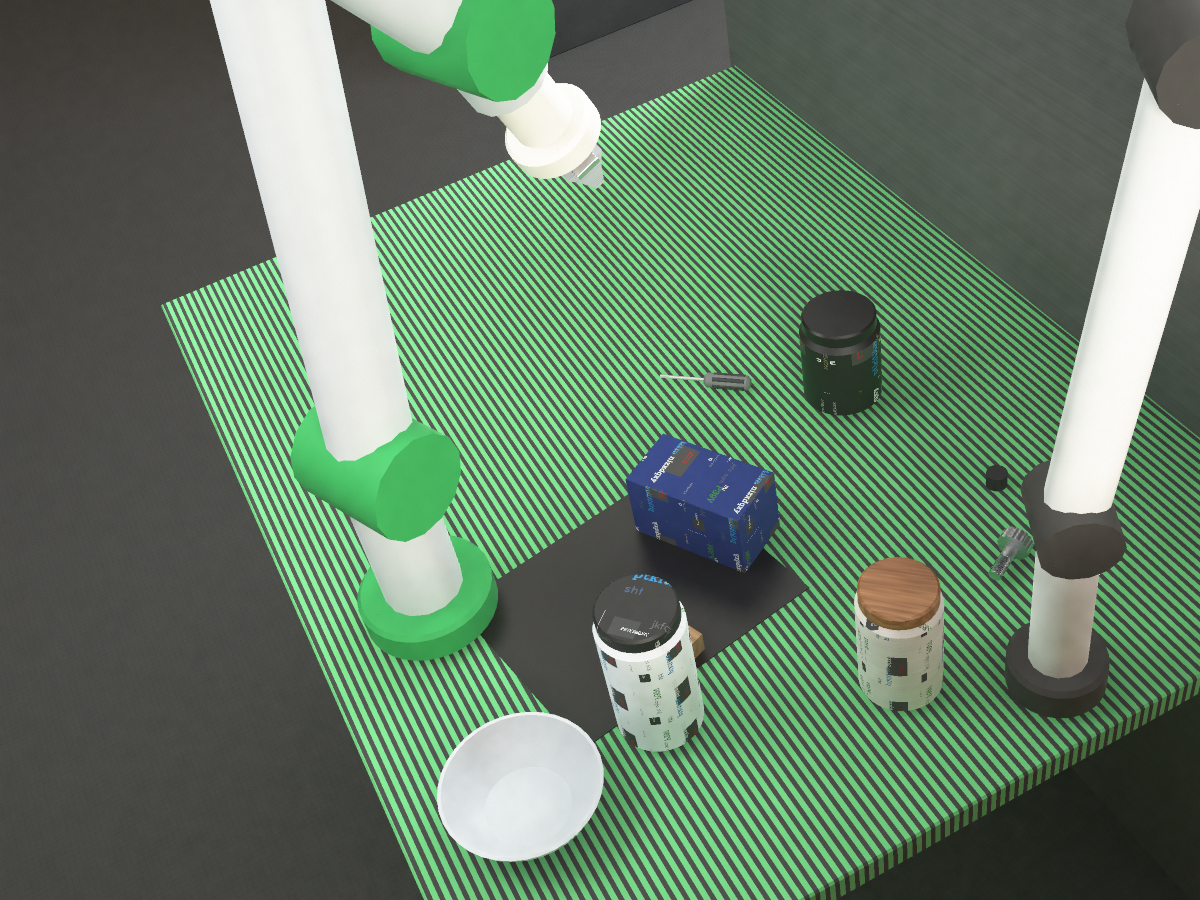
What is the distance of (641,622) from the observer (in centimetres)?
108.5

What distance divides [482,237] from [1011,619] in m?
0.812

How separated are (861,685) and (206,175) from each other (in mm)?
2513

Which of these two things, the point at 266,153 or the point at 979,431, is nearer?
the point at 266,153

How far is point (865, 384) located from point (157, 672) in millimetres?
1359

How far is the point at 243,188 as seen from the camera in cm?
321.2

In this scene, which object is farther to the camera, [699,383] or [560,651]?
[699,383]

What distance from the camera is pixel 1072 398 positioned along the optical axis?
3.076 feet

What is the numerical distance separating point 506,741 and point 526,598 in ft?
0.548

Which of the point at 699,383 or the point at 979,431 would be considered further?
the point at 699,383

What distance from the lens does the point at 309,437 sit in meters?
1.170

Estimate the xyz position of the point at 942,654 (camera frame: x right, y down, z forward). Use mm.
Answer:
(273, 163, 1143)

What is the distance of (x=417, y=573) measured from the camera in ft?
4.062

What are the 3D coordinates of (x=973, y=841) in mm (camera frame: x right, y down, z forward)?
(479, 502, 1837)

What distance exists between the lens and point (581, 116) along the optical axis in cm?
118.0

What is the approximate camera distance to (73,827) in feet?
6.818

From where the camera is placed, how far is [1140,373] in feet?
2.951
